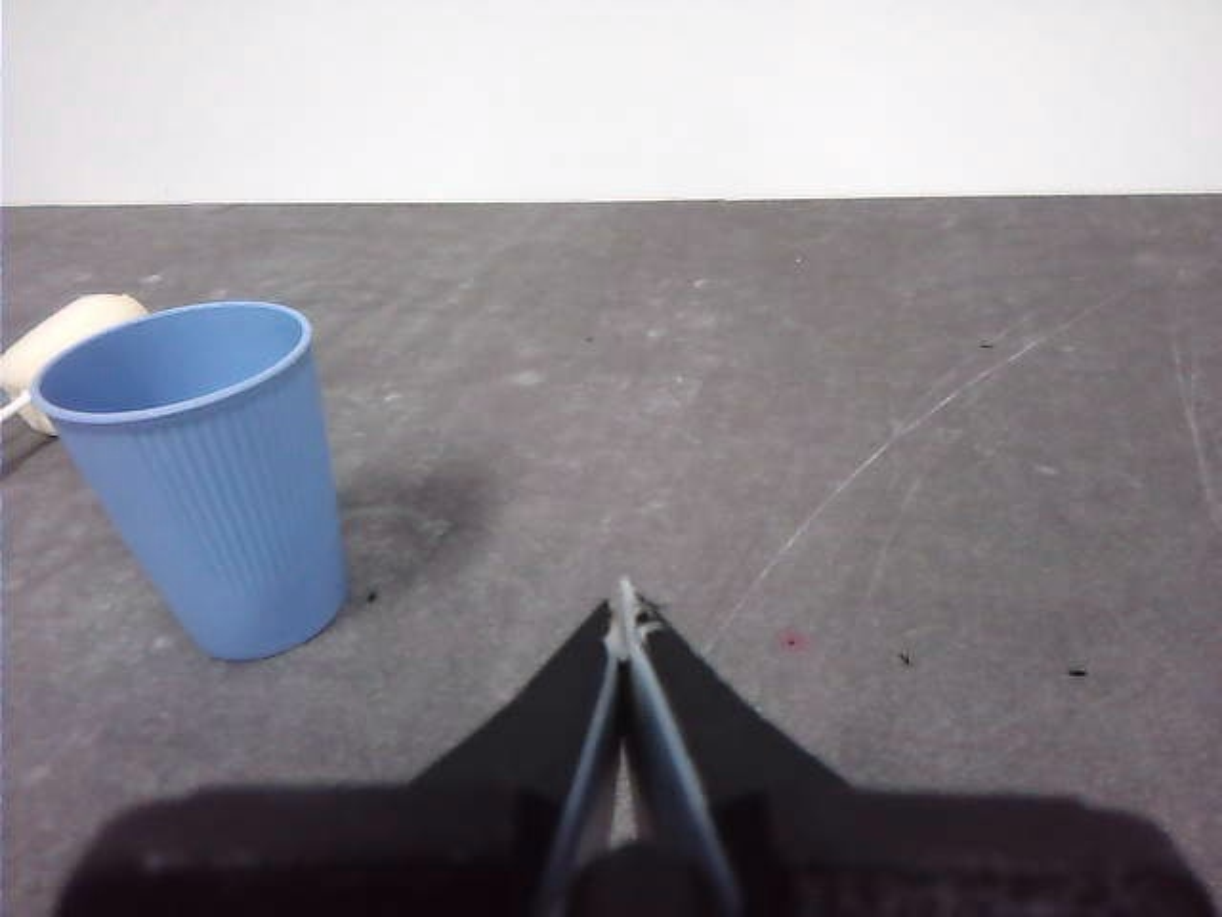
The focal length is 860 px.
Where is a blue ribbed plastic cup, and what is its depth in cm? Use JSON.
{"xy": [184, 411], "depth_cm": 24.4}
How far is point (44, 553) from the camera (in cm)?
37.1
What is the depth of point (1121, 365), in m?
0.44
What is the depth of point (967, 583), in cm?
31.5
